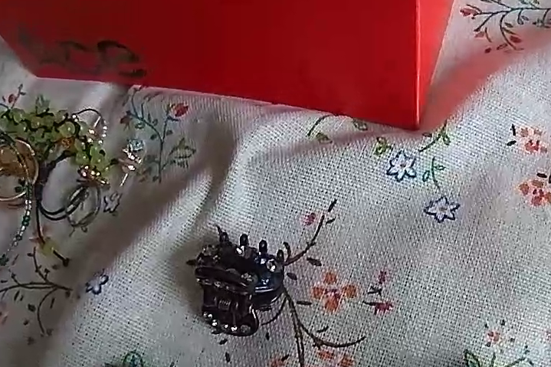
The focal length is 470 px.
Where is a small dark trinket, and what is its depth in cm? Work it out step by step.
Position in the image: (239, 278)
Endpoints: (207, 318), (264, 241)
Span in pixels = √((264 − 207)² + (318 − 241)²) = 96 px
Actual span ≈ 2.5 cm
Depth = focal length × actual span ÷ span in pixels = 470 × 2.5 ÷ 96 = 12.2 cm
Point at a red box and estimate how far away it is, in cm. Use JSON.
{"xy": [319, 39], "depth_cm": 11.3}
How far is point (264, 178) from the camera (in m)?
0.131
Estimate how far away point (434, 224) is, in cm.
13.2
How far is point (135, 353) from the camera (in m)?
0.121
